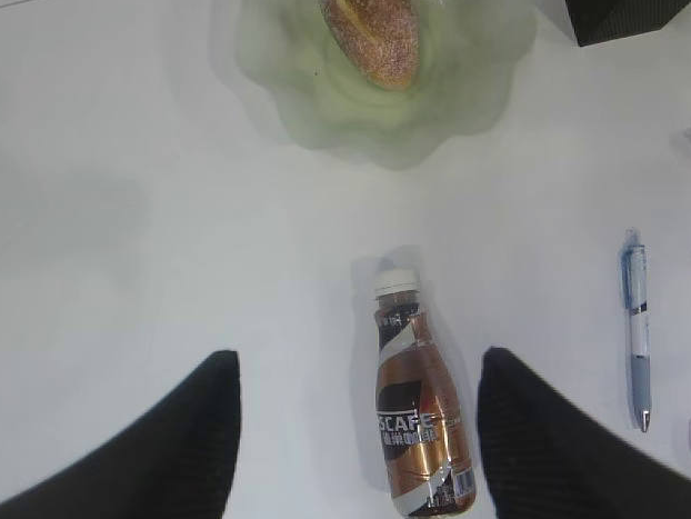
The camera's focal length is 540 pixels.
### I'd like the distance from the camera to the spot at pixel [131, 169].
17.3 inches

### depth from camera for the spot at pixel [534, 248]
16.9 inches

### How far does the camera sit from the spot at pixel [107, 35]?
17.8 inches

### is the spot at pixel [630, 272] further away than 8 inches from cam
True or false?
true

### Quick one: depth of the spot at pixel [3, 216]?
17.2 inches

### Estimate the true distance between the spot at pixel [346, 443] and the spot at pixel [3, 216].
12.7 inches

